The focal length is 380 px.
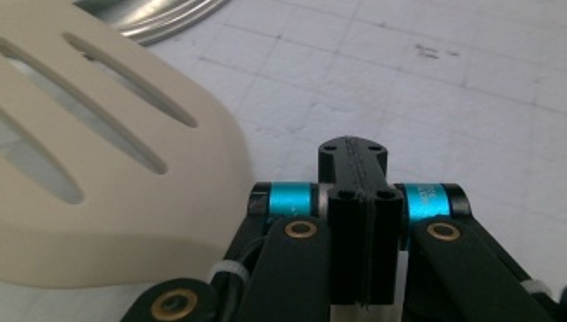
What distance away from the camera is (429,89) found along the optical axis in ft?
0.42

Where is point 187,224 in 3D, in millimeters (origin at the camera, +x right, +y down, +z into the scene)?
(-25, 16, 100)

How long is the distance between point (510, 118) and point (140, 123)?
0.11 m

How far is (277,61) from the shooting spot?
0.14 metres

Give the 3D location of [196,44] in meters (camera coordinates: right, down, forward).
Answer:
(-0.034, -0.045, 0.148)

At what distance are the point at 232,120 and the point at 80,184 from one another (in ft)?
0.16

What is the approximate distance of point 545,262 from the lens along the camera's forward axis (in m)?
0.10

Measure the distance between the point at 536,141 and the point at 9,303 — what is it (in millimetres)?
161

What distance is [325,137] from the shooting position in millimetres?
122

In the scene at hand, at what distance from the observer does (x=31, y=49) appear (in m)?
0.10

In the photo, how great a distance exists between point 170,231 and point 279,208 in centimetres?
3.7

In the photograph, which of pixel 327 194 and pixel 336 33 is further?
pixel 336 33

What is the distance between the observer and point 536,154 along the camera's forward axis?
111 millimetres

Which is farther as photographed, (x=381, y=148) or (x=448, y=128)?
(x=448, y=128)

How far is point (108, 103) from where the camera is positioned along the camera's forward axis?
10.3cm

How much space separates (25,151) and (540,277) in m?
0.16

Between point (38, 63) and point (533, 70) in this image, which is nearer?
point (38, 63)

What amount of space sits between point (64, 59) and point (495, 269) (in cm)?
11.4

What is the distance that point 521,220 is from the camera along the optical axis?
10.2 cm

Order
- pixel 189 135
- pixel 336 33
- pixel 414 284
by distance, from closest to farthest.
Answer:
pixel 414 284, pixel 189 135, pixel 336 33

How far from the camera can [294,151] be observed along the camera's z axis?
0.12 m

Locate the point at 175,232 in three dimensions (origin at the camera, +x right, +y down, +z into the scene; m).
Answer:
(-0.027, 0.018, 0.098)

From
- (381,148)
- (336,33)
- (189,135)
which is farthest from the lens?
(336,33)
